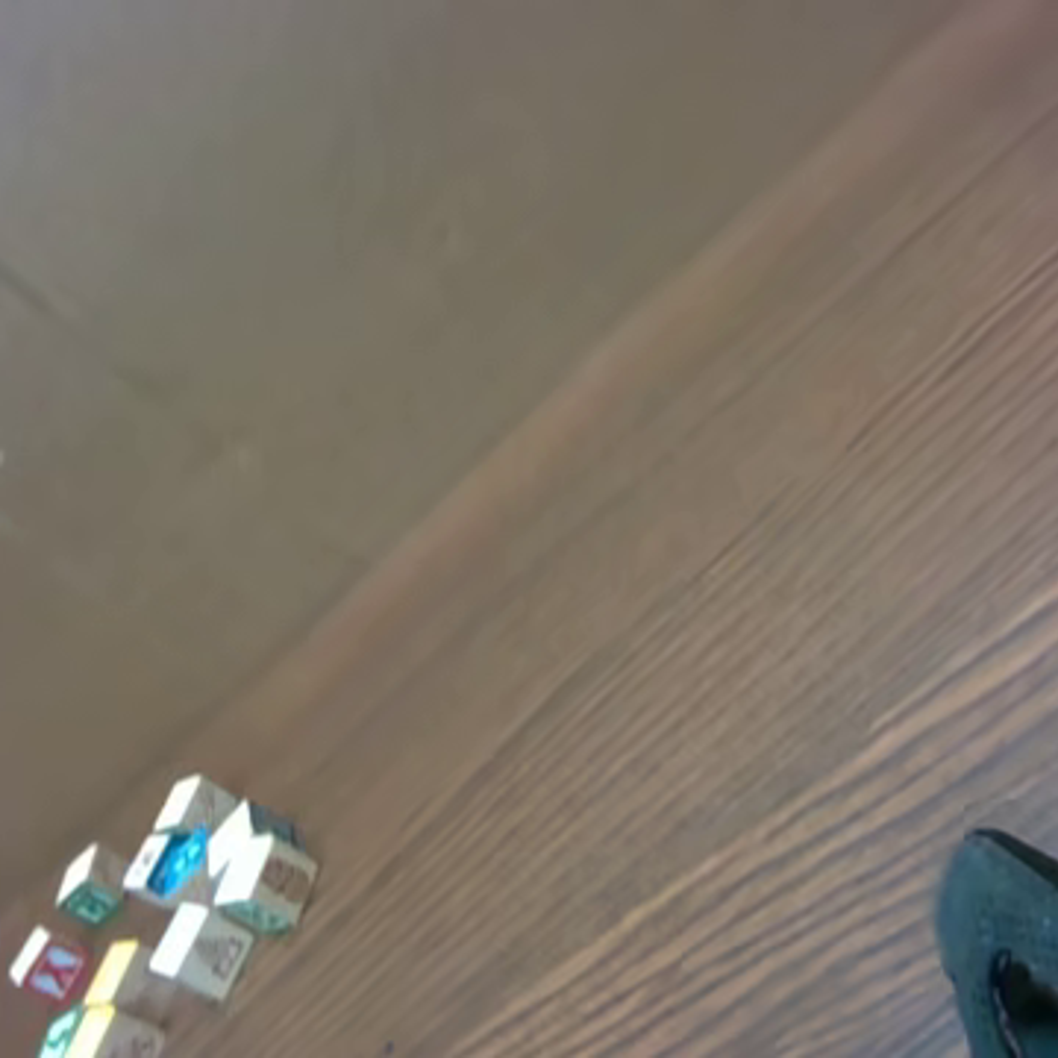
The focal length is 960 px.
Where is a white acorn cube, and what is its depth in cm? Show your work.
Position in the image: (204, 950)
Opposite edges: (165, 931), (238, 968)
Span in the image = √((238 - 165)² + (968 - 931)²) = 82 px
Physical span ≈ 3.9 cm
Depth = focal length · physical span / span in the image = 960 · 3.9 / 82 = 45.7 cm
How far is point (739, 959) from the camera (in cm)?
25.6
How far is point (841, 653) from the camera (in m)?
0.299
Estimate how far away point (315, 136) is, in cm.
52.7
